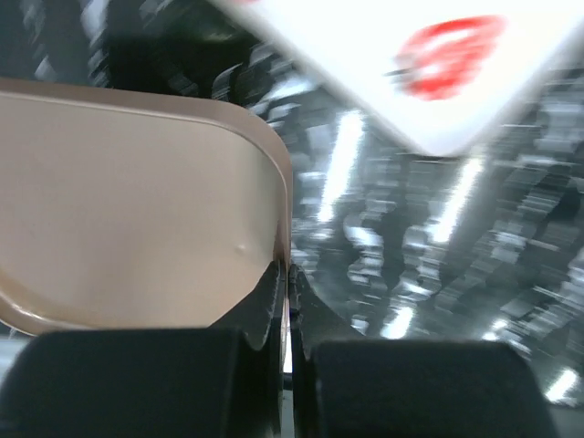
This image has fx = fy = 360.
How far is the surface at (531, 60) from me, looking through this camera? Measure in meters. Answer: 0.229
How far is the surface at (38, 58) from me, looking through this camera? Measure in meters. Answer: 0.225
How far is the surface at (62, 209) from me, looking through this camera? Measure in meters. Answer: 0.141
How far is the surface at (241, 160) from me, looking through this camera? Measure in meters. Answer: 0.115
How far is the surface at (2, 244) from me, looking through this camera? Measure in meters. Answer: 0.156
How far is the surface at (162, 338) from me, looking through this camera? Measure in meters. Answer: 0.033
